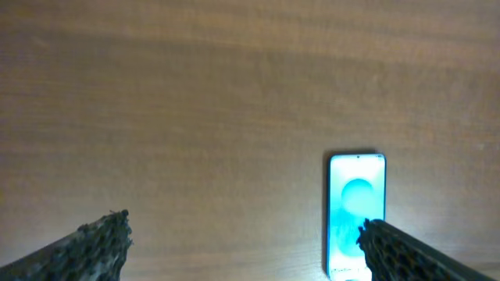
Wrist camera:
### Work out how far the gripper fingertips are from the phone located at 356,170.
roughly 25.1 cm

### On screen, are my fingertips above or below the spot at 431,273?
above

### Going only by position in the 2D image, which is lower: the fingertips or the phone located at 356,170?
the fingertips

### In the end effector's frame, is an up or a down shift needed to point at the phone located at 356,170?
down

